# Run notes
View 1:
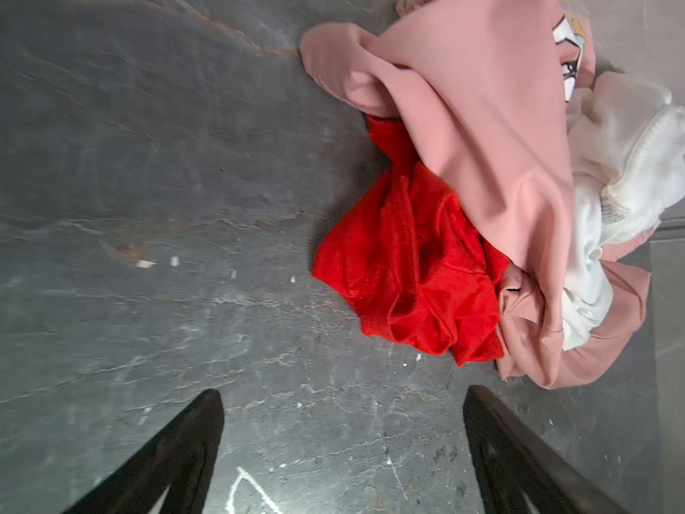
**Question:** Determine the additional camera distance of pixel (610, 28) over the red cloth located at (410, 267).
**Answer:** From the camera, pixel (610, 28) is more distant than the red cloth located at (410, 267) by 9.4 cm.

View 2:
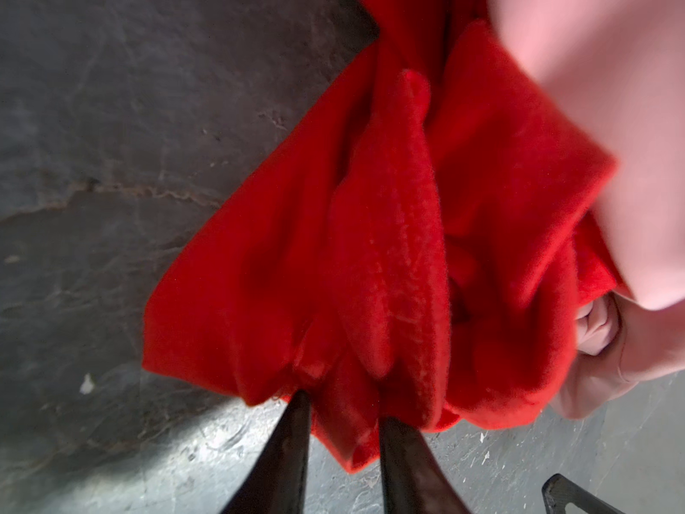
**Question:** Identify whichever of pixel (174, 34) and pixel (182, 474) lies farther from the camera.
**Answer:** Comparing how far pixel (174, 34) and pixel (182, 474) are from the camera, the farther is pixel (182, 474).

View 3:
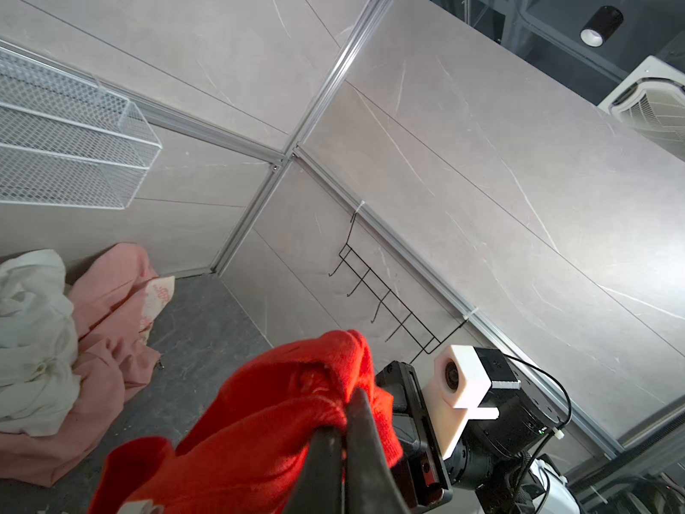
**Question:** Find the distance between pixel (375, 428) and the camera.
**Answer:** Pixel (375, 428) is at a depth of 8.2 cm.

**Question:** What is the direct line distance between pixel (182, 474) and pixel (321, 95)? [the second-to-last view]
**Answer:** The vector from pixel (182, 474) to pixel (321, 95) has a length of 11.6 cm.

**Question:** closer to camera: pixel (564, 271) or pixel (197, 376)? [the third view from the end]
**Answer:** Between pixel (197, 376) and pixel (564, 271), the nearer to the camera turns out to be pixel (197, 376).

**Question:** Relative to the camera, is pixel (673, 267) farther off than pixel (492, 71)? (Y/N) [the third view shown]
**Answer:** N

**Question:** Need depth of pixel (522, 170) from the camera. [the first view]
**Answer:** The distance between the lens and pixel (522, 170) is 16.5 cm.

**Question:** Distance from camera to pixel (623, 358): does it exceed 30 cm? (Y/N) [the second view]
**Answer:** N

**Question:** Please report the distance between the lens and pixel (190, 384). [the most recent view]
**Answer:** The z-distance from the camera to pixel (190, 384) is 64.0 cm.

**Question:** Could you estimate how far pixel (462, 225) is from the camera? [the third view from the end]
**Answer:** Along the camera's viewing axis, pixel (462, 225) is 21.2 cm out.

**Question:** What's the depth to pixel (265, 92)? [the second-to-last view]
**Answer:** Along the camera's viewing axis, pixel (265, 92) is 8.5 cm out.

